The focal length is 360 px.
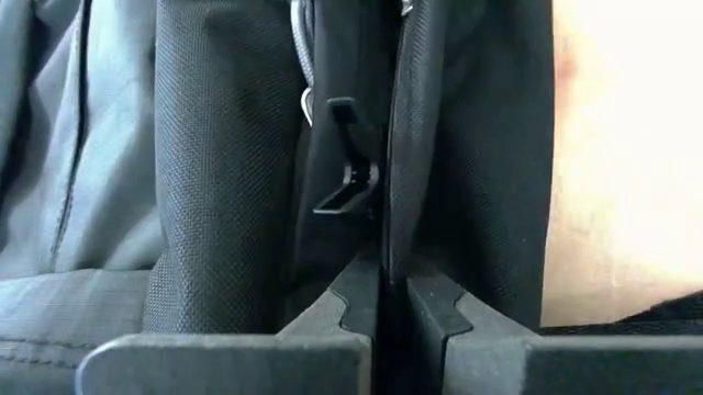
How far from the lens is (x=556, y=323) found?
0.381ft

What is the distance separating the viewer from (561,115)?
4.90 inches

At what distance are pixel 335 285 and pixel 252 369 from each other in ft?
0.14

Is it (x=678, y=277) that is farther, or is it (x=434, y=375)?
(x=678, y=277)

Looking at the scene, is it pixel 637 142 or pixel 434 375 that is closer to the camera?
pixel 434 375

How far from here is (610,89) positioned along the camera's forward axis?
0.12 metres

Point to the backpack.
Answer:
[381, 248]

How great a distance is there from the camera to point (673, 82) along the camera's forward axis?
0.11 m

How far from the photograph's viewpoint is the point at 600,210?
0.11 m

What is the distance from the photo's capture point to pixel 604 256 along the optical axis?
11.2 centimetres

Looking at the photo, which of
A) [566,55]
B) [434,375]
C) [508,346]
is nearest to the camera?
[508,346]

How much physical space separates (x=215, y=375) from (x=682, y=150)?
13.8 cm

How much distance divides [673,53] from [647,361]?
0.398 ft

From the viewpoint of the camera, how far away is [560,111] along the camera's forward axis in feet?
0.41

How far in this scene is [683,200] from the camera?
0.342 feet

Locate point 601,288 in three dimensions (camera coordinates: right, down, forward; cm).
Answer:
(7.8, 2.8, 11.1)

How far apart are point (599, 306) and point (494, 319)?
0.07m

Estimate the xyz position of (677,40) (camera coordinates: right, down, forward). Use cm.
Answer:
(10.2, -5.1, 11.1)
